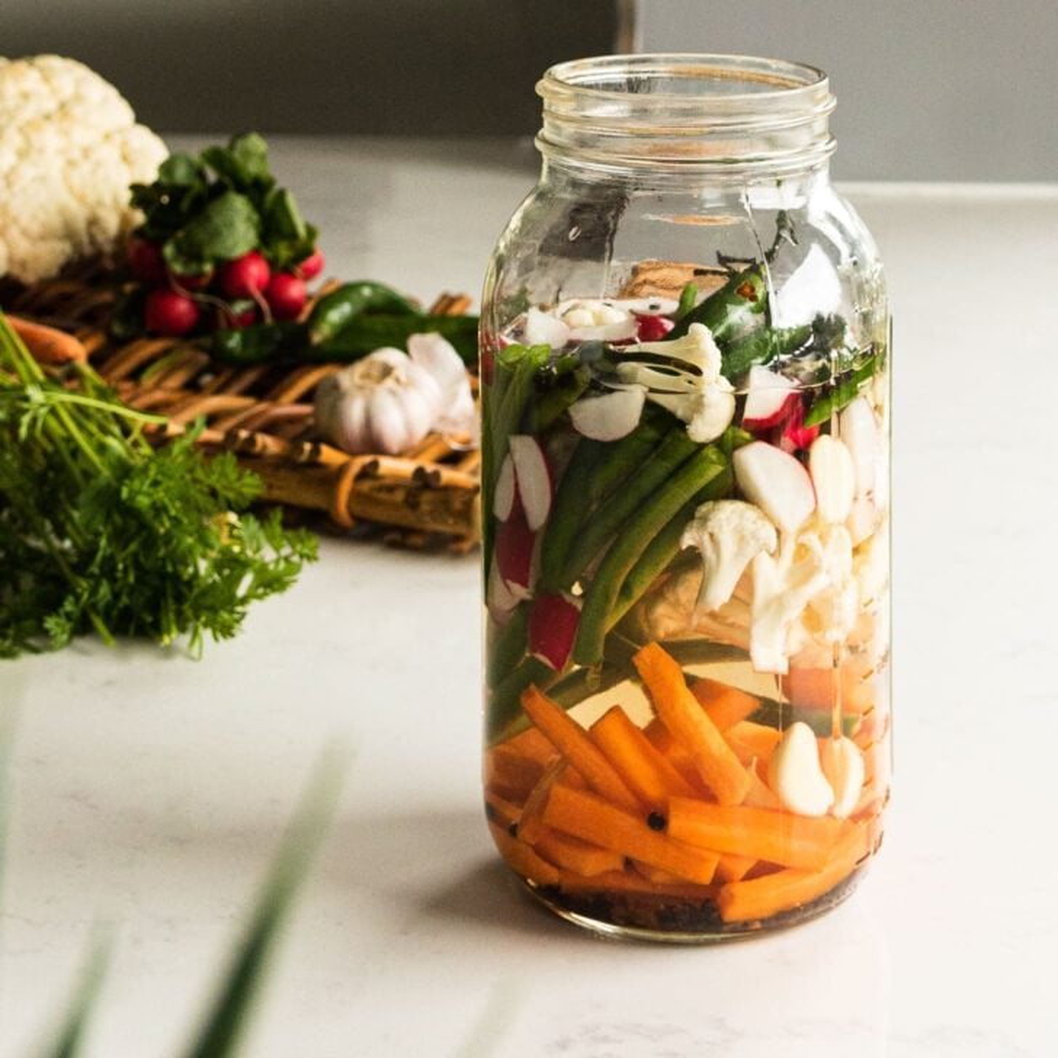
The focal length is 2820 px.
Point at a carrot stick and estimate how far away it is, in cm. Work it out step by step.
Location: (625, 834)
Edges: (548, 800), (714, 872)
Size in pixels = √((714 - 548)² + (872 - 800)²) = 181 px
Physical size ≈ 4.7 cm
Distance from the camera = focal length · physical size / size in pixels = 2820 · 4.7 / 181 = 73.2 cm
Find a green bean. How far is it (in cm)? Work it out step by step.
Location: (637, 547)
Edges: (573, 657), (709, 445)
Size in pixels = √((709 - 573)² + (657 - 445)²) = 252 px
Physical size ≈ 6.5 cm
Distance from the camera = focal length · physical size / size in pixels = 2820 · 6.5 / 252 = 72.7 cm
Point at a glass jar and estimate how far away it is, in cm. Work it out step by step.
Location: (685, 506)
Edges: (685, 55), (685, 935)
Size in pixels = 935 - 55 = 880 px
Physical size ≈ 23.0 cm
Distance from the camera = focal length · physical size / size in pixels = 2820 · 23.0 / 880 = 73.7 cm
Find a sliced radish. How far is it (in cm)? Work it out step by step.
Location: (861, 442)
Edges: (856, 398), (866, 494)
Size in pixels = √((866 - 856)² + (494 - 398)²) = 97 px
Physical size ≈ 2.5 cm
Distance from the camera = focal length · physical size / size in pixels = 2820 · 2.5 / 97 = 72.7 cm
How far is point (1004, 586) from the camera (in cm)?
101.9
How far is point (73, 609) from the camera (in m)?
0.957
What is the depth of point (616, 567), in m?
0.723
